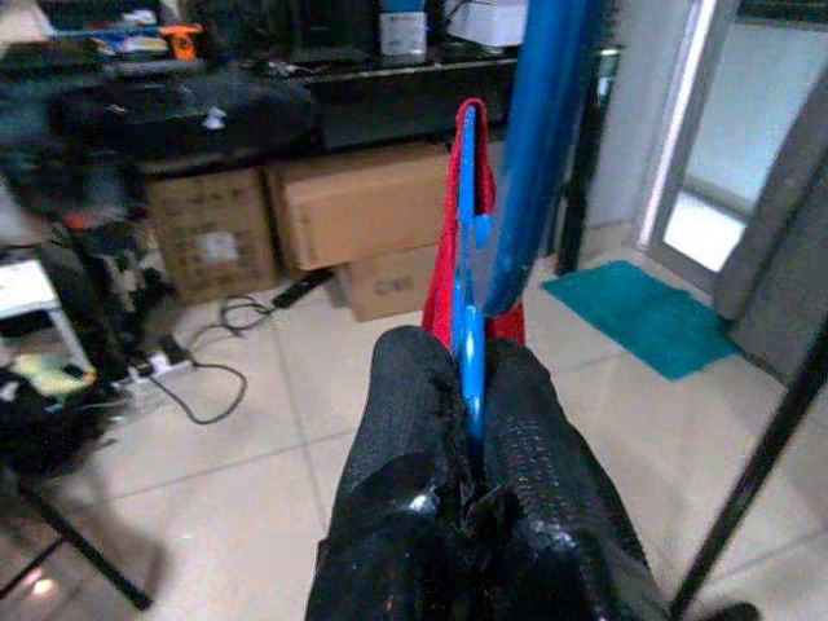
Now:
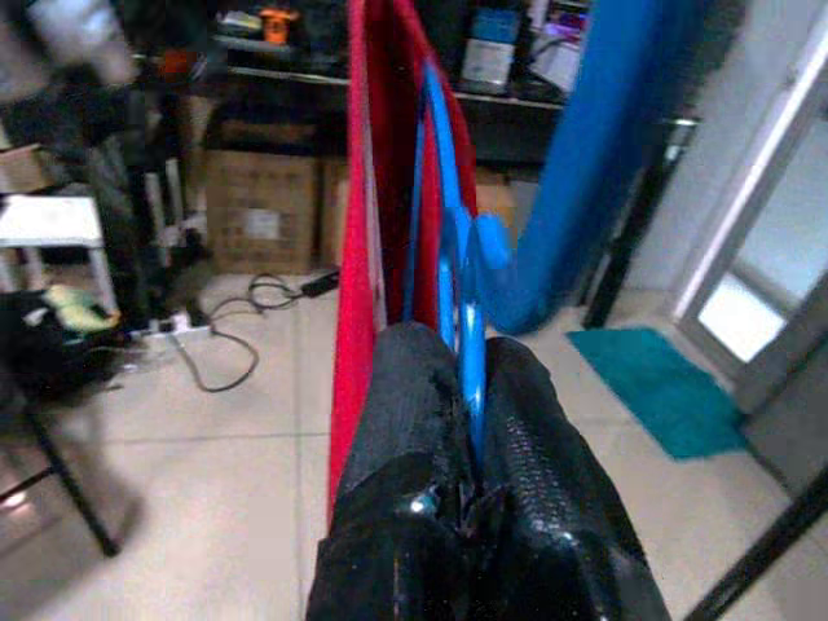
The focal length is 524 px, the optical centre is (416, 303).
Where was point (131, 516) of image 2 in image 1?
[156, 565]
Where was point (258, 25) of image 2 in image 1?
[163, 45]
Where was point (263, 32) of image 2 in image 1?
[170, 52]
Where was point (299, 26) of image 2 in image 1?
[207, 38]
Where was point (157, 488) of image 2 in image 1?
[175, 531]
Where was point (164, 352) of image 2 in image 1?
[151, 396]
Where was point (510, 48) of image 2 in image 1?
[422, 15]
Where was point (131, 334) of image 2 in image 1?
[112, 386]
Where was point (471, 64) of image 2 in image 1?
[387, 39]
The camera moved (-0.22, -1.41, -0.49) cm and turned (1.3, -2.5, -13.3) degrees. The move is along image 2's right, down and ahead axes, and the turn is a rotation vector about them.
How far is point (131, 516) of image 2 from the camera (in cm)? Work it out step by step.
Match in image 1: (156, 565)
Lens distortion: small
Without the rotation = (156, 565) rotated by (-1.3, 2.5, 13.3) degrees = (128, 510)
Shift in y = 510 - 516 = -6 px, too small to triangulate
Estimated depth ≈ 93.0 cm
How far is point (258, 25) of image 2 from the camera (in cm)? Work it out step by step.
Match in image 1: (163, 45)
Lens distortion: small
Without the rotation = (163, 45) rotated by (-1.3, 2.5, 13.3) degrees = (255, 17)
Shift in y = 17 - 25 = -8 px, too small to triangulate
Estimated depth ≈ 109.5 cm
